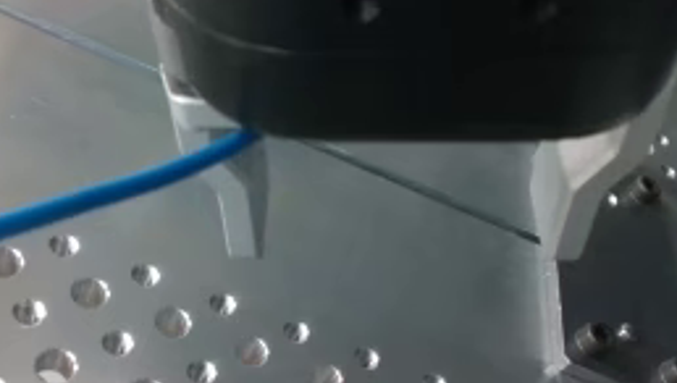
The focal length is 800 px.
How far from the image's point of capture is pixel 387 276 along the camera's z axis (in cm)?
22.7

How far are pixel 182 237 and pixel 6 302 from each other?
0.05m

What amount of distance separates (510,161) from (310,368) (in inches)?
4.95

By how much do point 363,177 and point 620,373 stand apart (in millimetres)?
96

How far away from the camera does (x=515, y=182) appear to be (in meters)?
0.28

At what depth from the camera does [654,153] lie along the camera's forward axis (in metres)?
0.33

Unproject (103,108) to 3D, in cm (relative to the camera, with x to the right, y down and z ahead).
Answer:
(-6.5, -2.3, 22.3)

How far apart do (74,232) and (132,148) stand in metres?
0.03

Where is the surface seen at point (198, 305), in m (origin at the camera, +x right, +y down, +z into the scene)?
(-0.034, 0.028, 0.195)

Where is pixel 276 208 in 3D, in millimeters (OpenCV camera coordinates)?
(-18, 5, 226)

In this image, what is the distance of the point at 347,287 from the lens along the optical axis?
0.716ft

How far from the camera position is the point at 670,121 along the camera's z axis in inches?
14.01

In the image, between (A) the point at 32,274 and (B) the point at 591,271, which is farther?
(B) the point at 591,271

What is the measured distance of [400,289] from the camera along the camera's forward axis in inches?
8.89

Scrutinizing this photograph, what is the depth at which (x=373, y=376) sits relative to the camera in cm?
20.3

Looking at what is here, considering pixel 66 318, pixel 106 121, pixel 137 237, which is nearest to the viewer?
pixel 66 318

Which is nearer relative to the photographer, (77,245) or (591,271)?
(77,245)

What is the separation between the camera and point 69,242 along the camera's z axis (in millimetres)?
192

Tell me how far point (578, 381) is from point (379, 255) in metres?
0.07

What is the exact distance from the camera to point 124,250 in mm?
196

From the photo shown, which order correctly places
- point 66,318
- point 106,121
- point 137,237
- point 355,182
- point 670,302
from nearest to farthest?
point 66,318
point 137,237
point 106,121
point 355,182
point 670,302

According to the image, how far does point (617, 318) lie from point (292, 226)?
0.356ft
